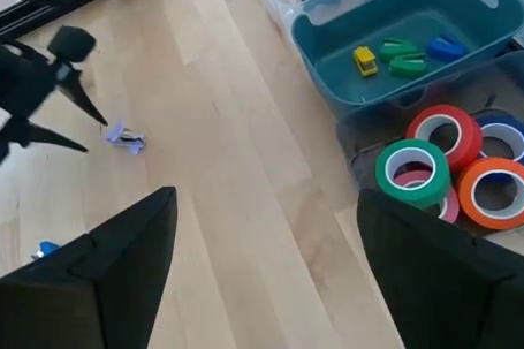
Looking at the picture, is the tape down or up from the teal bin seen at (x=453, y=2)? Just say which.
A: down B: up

A

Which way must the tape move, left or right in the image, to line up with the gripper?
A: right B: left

B

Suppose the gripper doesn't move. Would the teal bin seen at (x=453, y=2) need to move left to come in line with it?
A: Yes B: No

A

